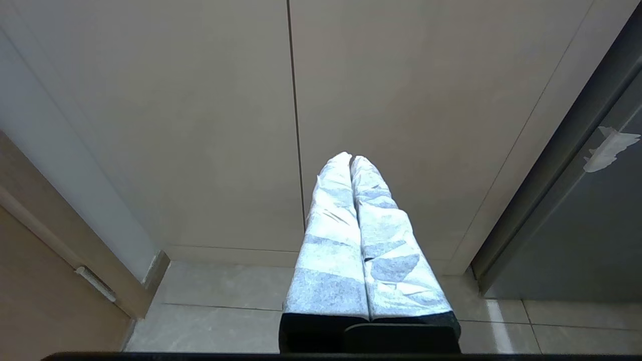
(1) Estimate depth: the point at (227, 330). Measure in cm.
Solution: 105.9 centimetres.
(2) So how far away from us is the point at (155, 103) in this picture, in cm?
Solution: 69.0 centimetres.
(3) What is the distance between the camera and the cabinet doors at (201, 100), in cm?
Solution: 68.3 centimetres.
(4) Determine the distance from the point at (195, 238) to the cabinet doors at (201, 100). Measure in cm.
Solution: 56.9 centimetres.
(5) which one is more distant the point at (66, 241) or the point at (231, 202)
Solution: The point at (231, 202).
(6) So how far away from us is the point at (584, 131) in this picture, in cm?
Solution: 70.7 centimetres.
